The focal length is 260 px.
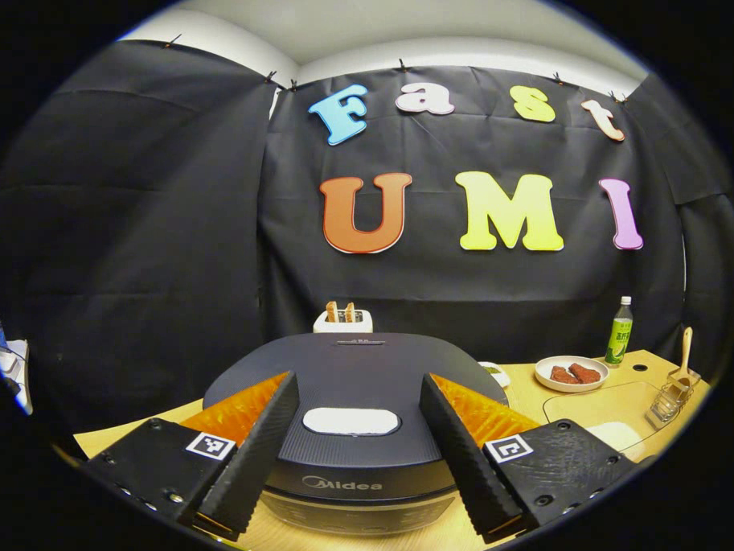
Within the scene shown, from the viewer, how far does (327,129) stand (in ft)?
2.893

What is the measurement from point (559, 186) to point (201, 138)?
129.6 cm

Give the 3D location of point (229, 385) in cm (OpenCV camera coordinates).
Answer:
(-9.8, 8.8, 14.7)

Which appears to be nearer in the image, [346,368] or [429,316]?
[346,368]

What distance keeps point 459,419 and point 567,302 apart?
0.826 m

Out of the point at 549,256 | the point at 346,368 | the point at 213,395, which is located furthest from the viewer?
the point at 549,256

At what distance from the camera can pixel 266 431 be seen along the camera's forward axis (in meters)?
0.088

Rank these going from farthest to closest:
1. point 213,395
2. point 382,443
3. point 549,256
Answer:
1. point 549,256
2. point 213,395
3. point 382,443

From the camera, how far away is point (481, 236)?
752 mm

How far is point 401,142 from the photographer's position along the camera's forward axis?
813 millimetres

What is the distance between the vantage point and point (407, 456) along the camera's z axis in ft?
0.299

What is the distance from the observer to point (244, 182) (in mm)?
836

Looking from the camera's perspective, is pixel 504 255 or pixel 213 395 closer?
pixel 213 395

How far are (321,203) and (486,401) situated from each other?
2.901 feet

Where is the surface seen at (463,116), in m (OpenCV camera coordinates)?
(0.368, -0.698, 0.754)

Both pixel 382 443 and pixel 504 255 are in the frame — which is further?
pixel 504 255

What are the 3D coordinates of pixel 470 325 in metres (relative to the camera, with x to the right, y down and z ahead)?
(0.325, 0.177, 0.742)

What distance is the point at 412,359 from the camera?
0.682ft

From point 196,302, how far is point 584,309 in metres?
1.287

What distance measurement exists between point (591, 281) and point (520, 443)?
89.8 cm

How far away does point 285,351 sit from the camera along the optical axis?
22.1cm

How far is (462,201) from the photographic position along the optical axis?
30.32 inches

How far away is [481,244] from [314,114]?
92.0cm
